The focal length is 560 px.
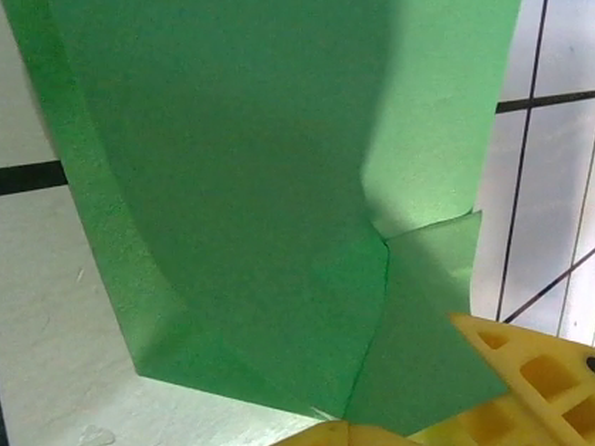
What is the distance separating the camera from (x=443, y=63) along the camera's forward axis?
15.2cm

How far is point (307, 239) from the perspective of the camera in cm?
12.6

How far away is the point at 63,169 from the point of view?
0.09m

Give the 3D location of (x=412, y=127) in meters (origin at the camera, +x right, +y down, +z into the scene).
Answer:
(0.030, -0.025, 0.147)

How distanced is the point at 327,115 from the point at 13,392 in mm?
79

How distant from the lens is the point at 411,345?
0.13 metres

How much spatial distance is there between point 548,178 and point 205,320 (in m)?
0.20

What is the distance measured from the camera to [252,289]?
0.388ft

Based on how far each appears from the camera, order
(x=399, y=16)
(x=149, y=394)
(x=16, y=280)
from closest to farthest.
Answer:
(x=16, y=280) < (x=149, y=394) < (x=399, y=16)

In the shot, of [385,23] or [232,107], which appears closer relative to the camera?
[232,107]

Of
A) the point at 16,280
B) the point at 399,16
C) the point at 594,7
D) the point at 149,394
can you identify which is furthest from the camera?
the point at 594,7

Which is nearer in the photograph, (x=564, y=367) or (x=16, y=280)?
(x=16, y=280)

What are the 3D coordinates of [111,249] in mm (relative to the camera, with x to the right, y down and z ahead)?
(-31, 5, 97)

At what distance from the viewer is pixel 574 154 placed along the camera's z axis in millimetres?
272

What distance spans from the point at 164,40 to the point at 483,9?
0.11 meters

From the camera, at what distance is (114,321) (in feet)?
0.34

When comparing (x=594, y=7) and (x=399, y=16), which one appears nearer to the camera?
(x=399, y=16)

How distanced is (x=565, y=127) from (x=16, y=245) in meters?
0.24

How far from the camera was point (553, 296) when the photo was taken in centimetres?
30.4

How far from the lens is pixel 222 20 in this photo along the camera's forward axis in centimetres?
9.9

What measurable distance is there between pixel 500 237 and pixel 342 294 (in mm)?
118

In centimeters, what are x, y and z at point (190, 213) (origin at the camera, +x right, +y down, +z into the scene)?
(-1.9, -0.2, 10.4)

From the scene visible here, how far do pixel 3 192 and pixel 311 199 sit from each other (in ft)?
0.20
